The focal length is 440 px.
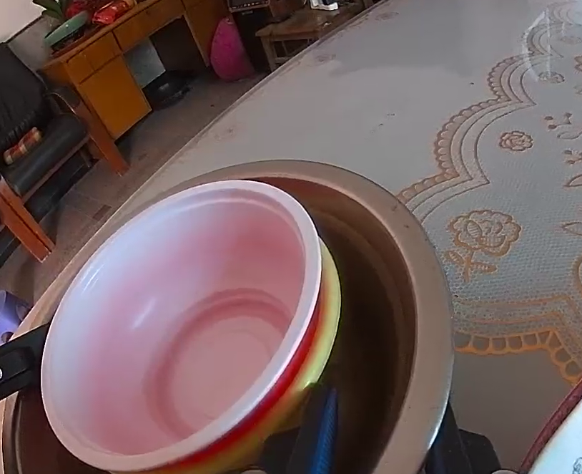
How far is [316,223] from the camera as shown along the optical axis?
169 mm

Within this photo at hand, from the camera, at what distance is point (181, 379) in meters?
0.170

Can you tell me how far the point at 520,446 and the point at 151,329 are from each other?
0.498 ft

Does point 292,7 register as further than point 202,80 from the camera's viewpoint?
No

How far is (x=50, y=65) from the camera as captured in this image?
2122mm

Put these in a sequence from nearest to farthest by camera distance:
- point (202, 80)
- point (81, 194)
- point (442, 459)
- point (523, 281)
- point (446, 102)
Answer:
1. point (442, 459)
2. point (523, 281)
3. point (446, 102)
4. point (81, 194)
5. point (202, 80)

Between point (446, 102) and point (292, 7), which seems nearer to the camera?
point (446, 102)

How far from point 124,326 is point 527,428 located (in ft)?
0.531

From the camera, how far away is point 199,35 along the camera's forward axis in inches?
101.69

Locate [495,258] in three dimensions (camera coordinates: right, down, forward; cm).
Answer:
(8.8, 0.9, 17.5)

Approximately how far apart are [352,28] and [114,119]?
2.283m

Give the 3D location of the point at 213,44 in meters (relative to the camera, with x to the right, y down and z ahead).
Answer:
(-0.517, -1.185, 2.518)

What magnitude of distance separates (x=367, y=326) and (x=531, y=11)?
0.416 metres

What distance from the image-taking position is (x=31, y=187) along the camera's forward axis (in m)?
2.066

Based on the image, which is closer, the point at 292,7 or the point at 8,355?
the point at 8,355

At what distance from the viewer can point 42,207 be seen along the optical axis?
2.363 meters

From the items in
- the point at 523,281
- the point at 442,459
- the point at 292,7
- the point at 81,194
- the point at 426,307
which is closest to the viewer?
the point at 442,459

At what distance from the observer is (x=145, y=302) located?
0.601 feet

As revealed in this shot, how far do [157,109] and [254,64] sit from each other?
29.08 inches

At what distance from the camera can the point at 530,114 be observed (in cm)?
24.0

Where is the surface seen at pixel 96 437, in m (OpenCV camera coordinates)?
(-0.069, 0.065, 0.129)

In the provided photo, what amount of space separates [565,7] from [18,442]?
56.3 centimetres

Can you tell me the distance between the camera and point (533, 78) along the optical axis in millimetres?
269
